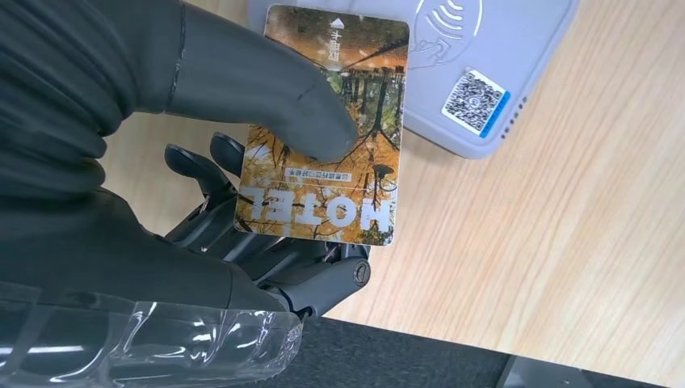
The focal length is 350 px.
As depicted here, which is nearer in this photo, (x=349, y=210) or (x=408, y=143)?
(x=349, y=210)

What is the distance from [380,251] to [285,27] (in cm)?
11.8

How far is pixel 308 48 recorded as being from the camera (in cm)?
12.4

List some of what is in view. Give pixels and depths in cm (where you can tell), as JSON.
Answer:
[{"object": "reader", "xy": [493, 56]}, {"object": "card", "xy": [347, 179], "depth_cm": 12.3}]

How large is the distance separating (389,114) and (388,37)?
2.8 centimetres

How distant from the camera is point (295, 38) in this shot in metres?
0.125

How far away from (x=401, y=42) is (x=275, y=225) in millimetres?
80

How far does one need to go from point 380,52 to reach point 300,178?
53mm

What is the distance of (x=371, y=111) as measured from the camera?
122mm

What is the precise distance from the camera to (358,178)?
4.83 inches

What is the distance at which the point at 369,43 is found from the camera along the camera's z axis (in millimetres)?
124

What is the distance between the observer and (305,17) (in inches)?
4.92

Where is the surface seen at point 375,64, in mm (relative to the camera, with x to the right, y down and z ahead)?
(12, -48, 123)

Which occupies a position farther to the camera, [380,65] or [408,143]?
[408,143]

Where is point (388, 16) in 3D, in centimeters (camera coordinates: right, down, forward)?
(1.8, -6.9, 13.2)

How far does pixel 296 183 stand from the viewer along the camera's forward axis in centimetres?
12.3

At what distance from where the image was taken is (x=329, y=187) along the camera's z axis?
0.123m
